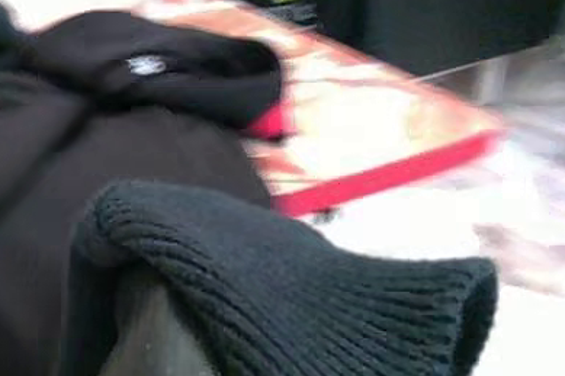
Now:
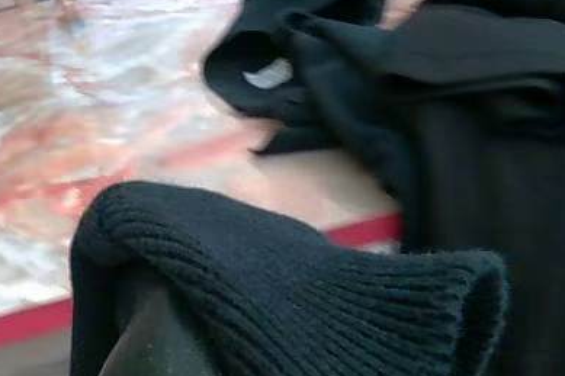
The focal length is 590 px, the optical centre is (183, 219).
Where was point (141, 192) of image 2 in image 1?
on the gripper
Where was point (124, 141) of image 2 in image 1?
out of view
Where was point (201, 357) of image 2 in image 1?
on the gripper
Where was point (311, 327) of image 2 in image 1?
on the gripper
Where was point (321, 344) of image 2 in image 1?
on the gripper
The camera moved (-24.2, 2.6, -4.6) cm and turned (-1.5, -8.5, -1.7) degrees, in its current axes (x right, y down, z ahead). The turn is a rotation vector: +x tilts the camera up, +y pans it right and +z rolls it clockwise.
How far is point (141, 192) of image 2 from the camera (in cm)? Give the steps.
Same point in image 1: it moves with the camera, so can't triangulate
Depth: about 8.9 cm
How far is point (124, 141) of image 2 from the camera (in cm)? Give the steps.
Same point in image 1: out of view, so can't triangulate
Depth: about 45.0 cm
